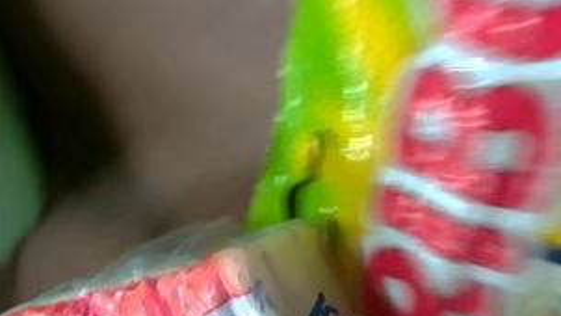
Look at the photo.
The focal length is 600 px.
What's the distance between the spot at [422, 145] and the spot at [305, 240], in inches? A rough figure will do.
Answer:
1 in
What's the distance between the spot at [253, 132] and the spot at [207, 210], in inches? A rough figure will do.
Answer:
1 in
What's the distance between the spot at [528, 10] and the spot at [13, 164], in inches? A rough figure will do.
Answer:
5 in
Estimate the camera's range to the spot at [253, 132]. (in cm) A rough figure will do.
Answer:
11 cm
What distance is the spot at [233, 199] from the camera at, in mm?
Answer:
122 mm
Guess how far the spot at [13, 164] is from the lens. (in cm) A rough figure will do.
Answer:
14 cm
